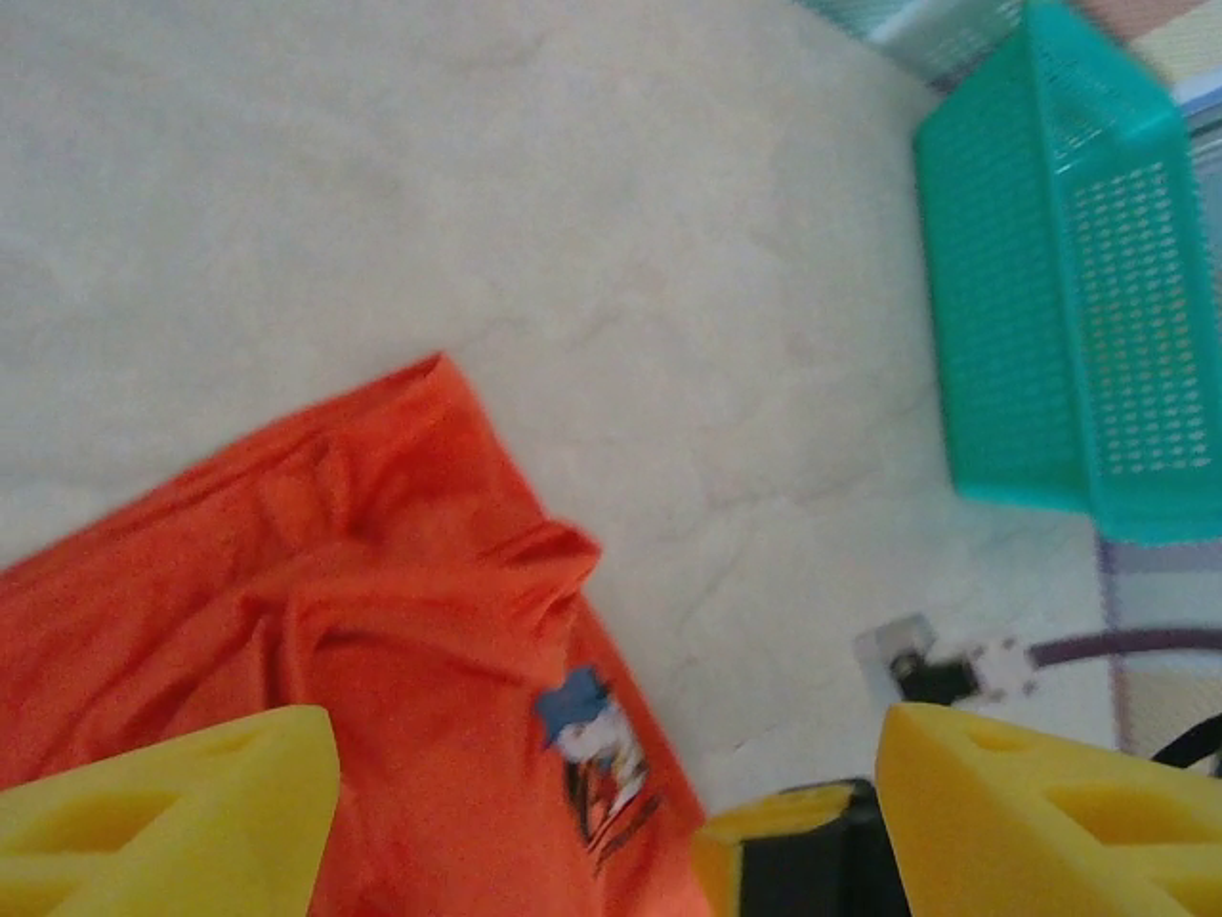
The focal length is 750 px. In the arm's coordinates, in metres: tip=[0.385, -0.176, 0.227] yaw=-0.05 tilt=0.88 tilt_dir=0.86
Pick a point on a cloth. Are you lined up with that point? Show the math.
Cloth: at (363, 564)
Where the gripper would land, going straight down: (264, 670)
Offset right in the picture ≈ 0.029 m
Offset up in the picture ≈ 0.035 m
Picture right, in the arm's axes = (cos(yaw), sin(yaw)) = (cos(-0.05), sin(-0.05)) = (0.999, -0.050)
Picture up, in the arm's axes = (-sin(yaw), cos(yaw)) = (0.050, 0.999)
Move = offset right * picture right + offset up * picture up = 0.029 * (0.999, -0.050) + 0.035 * (0.050, 0.999) = (0.031, 0.034) m
Target = tip + move = (0.385, -0.176) + (0.031, 0.034) = (0.416, -0.142) m
Distance to move = sqrt(0.031^2 + 0.034^2) = 0.046 m
Lined up (within 0.02 m)? 0.046 >= 0.02, so no
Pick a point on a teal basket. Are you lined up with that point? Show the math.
Teal basket: at (1058, 440)
Where the gripper would land, going straight down: (264, 670)
Offset right in the picture ≈ 0.419 m
Offset up in the picture ≈ 0.116 m
Picture right, in the arm's axes = (cos(yaw), sin(yaw)) = (cos(-0.05), sin(-0.05)) = (0.999, -0.050)
Picture up, in the arm's axes = (-sin(yaw), cos(yaw)) = (0.050, 0.999)
Move = offset right * picture right + offset up * picture up = 0.419 * (0.999, -0.050) + 0.116 * (0.050, 0.999) = (0.424, 0.095) m
Target = tip + move = (0.385, -0.176) + (0.424, 0.095) = (0.809, -0.081) m
Distance to move = sqrt(0.424^2 + 0.095^2) = 0.435 m
Lined up (within 0.02 m)? 0.435 >= 0.02, so no
